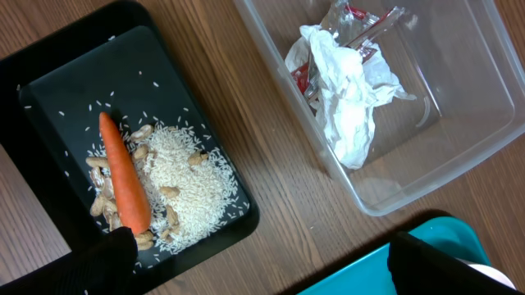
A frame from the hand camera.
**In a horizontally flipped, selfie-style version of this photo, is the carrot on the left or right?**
right

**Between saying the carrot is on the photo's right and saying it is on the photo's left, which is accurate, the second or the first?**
the second

